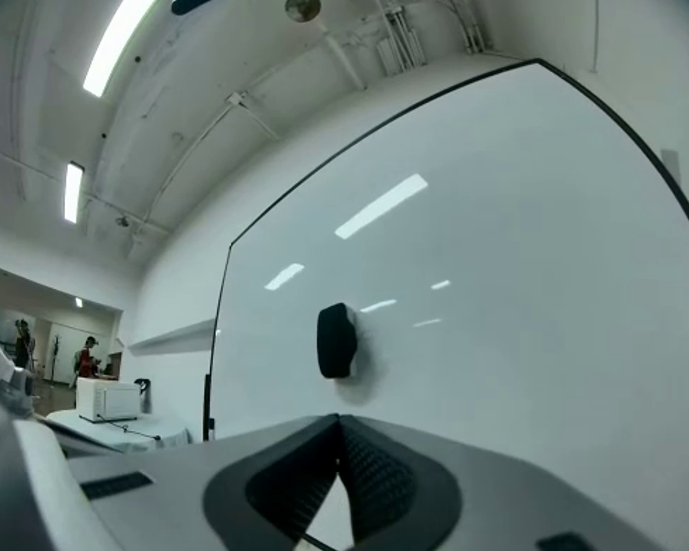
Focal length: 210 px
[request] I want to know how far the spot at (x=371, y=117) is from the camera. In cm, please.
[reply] 115.0
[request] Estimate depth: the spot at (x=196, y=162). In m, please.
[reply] 1.888
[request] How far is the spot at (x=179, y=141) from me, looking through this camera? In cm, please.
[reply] 184.9
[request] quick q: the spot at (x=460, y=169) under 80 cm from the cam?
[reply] yes
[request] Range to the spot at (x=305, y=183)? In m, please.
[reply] 0.625
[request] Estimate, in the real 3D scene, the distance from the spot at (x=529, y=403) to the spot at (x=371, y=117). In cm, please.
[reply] 146.4
